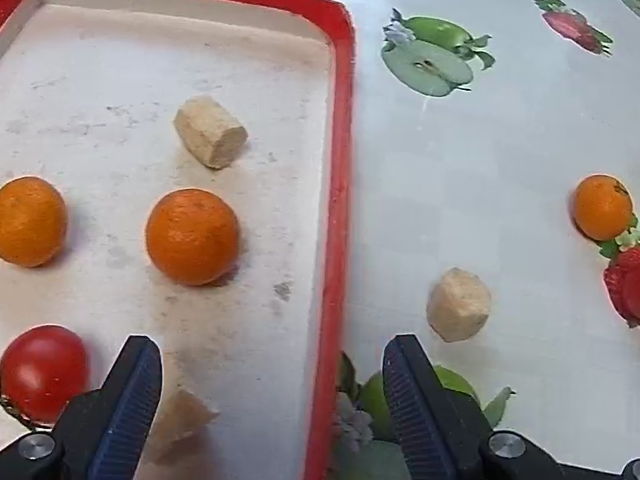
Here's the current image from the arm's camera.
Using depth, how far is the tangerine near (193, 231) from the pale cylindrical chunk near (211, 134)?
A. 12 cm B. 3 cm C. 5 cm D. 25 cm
C
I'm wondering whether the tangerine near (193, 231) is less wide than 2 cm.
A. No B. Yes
A
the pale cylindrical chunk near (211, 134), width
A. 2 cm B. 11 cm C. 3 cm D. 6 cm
C
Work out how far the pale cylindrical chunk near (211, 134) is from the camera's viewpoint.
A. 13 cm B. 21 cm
B
